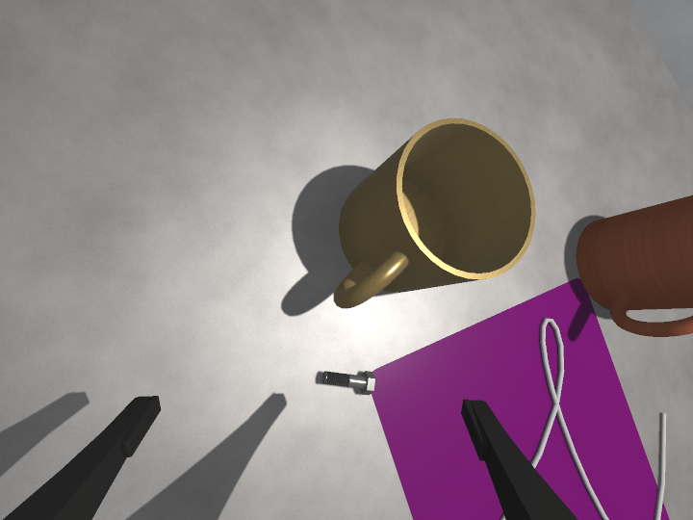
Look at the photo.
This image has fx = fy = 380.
Q1. Which is more near to the fingers, the mug @ (x=446, y=208) or the bolt?
A) the bolt B) the mug
A1. A

Q2. Which is more near to the fingers, the spot at pixel (x=428, y=416) or the spot at pixel (x=334, y=24)?
A) the spot at pixel (x=334, y=24) B) the spot at pixel (x=428, y=416)
A2. B

Q3. Which is more near to the fingers, the spot at pixel (x=240, y=38) or the mug @ (x=641, y=265)?
A) the spot at pixel (x=240, y=38) B) the mug @ (x=641, y=265)
A3. A

